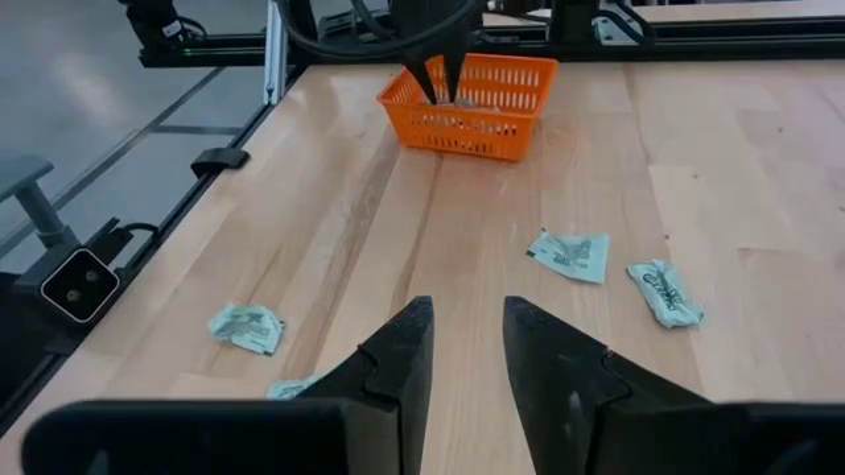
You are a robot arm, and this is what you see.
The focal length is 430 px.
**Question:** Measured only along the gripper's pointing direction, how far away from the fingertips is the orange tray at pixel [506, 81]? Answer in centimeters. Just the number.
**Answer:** 38.5

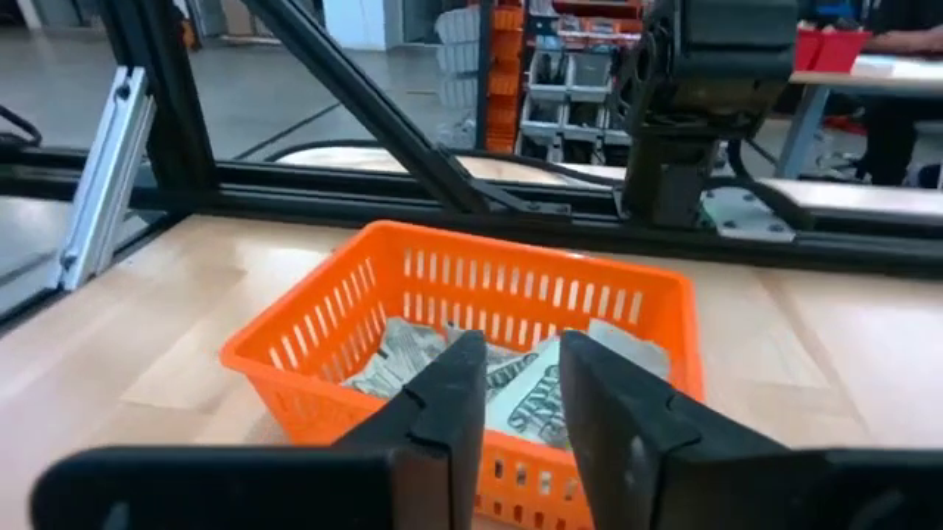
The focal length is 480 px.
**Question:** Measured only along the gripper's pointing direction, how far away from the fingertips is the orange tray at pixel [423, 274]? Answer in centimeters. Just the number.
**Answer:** 12.8

